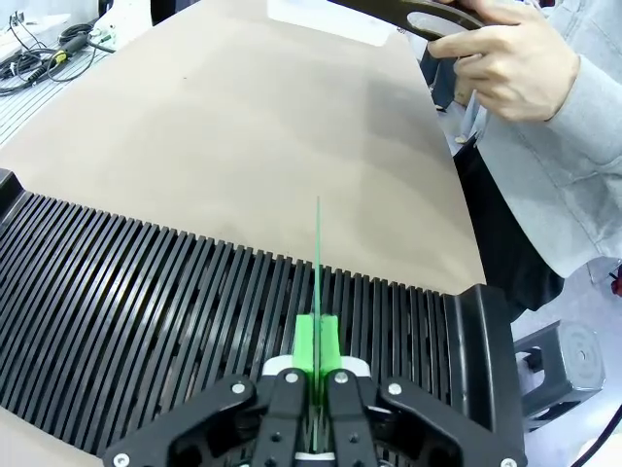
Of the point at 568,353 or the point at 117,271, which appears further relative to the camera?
the point at 568,353

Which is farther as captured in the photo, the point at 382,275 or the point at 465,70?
the point at 382,275

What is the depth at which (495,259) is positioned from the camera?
46.0cm

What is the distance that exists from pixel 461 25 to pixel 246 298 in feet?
0.899

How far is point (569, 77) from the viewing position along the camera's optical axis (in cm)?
20.1

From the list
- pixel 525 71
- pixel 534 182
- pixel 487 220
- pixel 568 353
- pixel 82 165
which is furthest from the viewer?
pixel 568 353

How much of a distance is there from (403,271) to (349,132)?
0.715ft

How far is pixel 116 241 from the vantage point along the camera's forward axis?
0.243 metres

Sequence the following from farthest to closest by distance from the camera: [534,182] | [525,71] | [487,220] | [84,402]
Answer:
[487,220] → [534,182] → [525,71] → [84,402]

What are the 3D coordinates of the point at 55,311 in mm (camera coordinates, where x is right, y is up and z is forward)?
(-182, -50, 199)

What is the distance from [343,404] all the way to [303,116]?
0.416 meters

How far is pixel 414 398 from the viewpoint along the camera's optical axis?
9.1 cm

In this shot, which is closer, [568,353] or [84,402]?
[84,402]

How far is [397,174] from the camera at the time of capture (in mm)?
409

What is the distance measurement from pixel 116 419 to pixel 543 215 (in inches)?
19.12

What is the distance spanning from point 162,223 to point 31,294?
13.3 centimetres

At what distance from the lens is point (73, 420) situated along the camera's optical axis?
15.9cm

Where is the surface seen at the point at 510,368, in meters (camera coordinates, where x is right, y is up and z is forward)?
(0.149, -0.094, 0.217)

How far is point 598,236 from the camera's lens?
1.085ft

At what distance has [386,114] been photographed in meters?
0.502

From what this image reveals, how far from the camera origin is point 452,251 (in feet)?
1.134

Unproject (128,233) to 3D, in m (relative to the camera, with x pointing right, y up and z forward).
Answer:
(-0.143, 0.006, 0.250)

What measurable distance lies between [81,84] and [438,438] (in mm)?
589
